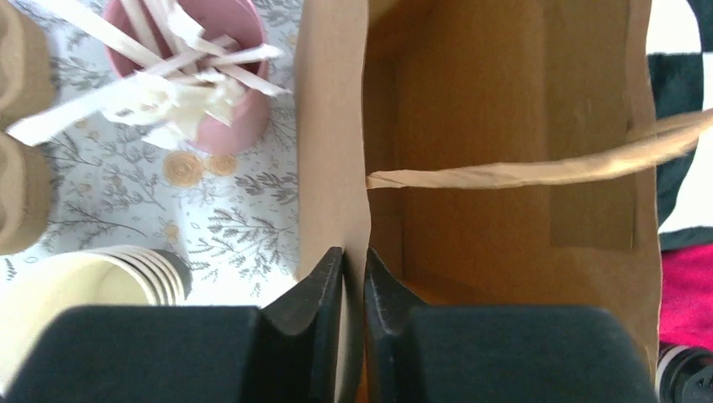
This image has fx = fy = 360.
what is the distance from camera to the point at (23, 175) minus the distance to the point at (196, 59)
[cm] Tell me briefly.
=> Around 5.1 cm, I think.
From the camera, how far is the point at (497, 125) (cm)? Tell me briefly.
=> 21.3 cm, roughly.
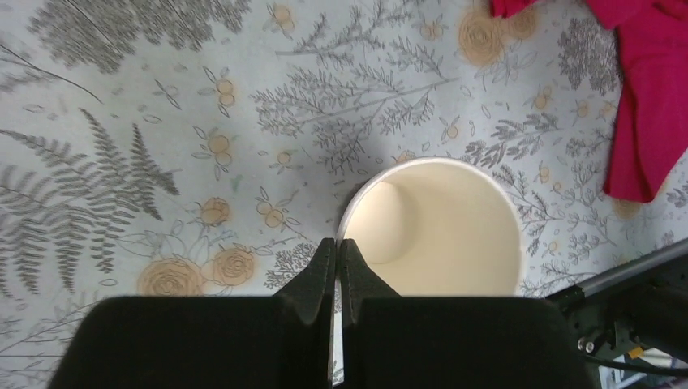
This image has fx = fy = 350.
what is the distance from camera to the point at (404, 58) minus the distance to the point at (324, 267)
[cm] Tell me briefly.
=> Around 14.8 cm, I think.
From the camera, how far is the point at (656, 237) (cm)? Tell me briefly.
=> 35.4 cm, roughly.
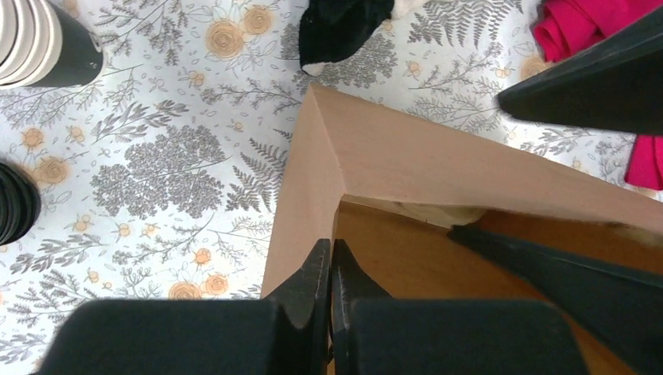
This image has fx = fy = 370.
From the camera, how far is the point at (95, 271) (cm)? Tell me briefly.
=> 43.3 cm, roughly.
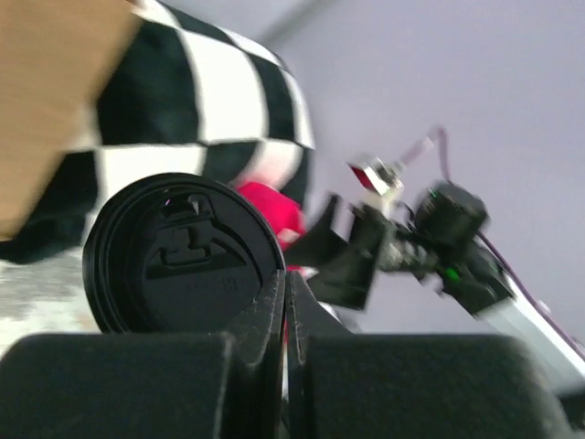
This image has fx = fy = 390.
From the camera, how far is the point at (139, 279) (cm)? Tell me briefly.
=> 17.3 cm, roughly.
